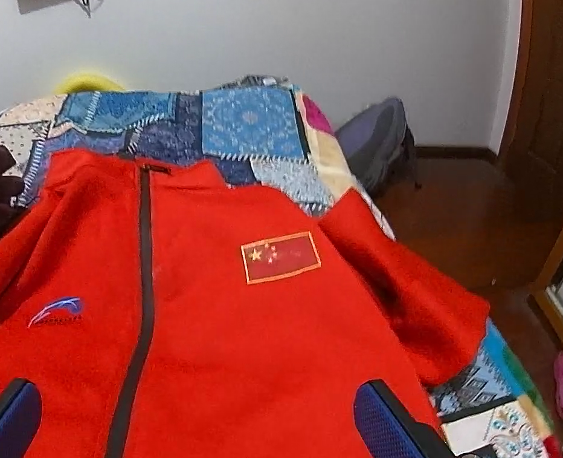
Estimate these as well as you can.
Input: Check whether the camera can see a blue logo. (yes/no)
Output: yes
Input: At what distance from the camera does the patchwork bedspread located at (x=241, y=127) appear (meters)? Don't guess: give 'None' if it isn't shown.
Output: Roughly 0.672 m from the viewpoint.
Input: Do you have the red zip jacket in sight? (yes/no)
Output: yes
